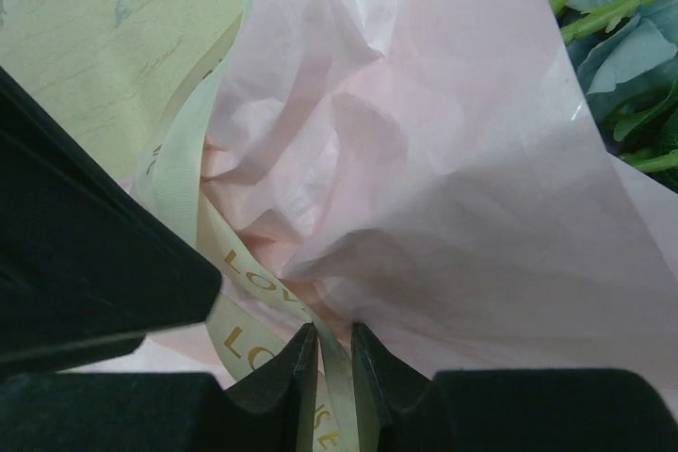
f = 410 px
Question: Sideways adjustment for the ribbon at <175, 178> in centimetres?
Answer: left by 5.2cm

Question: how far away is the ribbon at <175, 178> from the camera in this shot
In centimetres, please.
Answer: approximately 13.5cm

